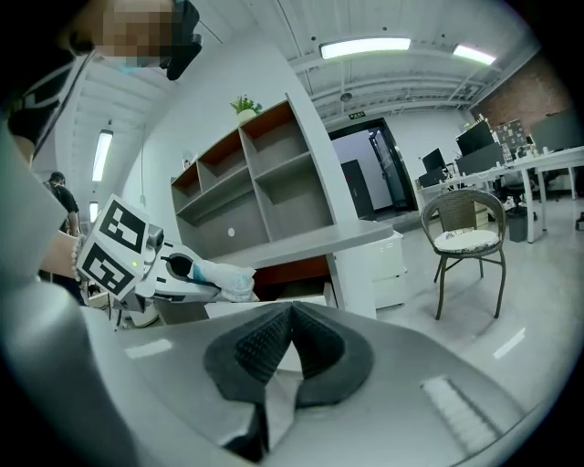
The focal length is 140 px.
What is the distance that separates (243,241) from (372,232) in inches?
27.09

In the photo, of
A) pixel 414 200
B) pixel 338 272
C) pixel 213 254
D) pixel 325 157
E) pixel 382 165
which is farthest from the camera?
pixel 382 165

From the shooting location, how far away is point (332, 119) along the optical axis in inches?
96.14

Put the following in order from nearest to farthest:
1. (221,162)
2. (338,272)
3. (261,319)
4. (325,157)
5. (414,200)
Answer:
(261,319) → (338,272) → (325,157) → (221,162) → (414,200)

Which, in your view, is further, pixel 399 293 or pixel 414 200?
pixel 414 200

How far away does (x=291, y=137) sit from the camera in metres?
0.574

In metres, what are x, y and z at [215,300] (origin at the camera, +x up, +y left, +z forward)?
(-0.110, 0.122, 0.196)

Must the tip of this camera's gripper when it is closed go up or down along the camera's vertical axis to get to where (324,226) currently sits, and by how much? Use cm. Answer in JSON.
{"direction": "up", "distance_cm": 8.1}

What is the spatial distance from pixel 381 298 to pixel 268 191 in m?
0.983

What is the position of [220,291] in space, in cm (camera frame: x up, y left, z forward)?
(-9.1, 11.1, 19.4)

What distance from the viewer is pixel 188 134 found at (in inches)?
31.39

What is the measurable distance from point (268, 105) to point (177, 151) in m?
0.855

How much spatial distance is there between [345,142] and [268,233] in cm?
442.4

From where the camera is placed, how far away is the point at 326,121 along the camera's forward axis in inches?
98.39

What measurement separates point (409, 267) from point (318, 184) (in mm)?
1374

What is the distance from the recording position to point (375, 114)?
2269 mm

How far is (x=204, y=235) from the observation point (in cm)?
81.2

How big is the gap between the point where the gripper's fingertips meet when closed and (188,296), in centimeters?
15.0

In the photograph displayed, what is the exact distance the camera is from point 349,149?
3599 mm

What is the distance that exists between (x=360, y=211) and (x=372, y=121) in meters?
2.436

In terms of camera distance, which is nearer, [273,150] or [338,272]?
[338,272]

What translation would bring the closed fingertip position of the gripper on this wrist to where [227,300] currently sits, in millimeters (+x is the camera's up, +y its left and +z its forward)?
(-54, 93, 89)

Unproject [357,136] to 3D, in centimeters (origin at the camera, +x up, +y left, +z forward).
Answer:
(291.2, -198.8, 343.7)

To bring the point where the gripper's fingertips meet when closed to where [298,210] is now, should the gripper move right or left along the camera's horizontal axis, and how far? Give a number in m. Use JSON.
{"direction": "right", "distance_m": 0.042}

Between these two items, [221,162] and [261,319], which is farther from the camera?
[221,162]

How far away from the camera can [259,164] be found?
1.978ft

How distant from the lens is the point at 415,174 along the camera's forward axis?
2297mm
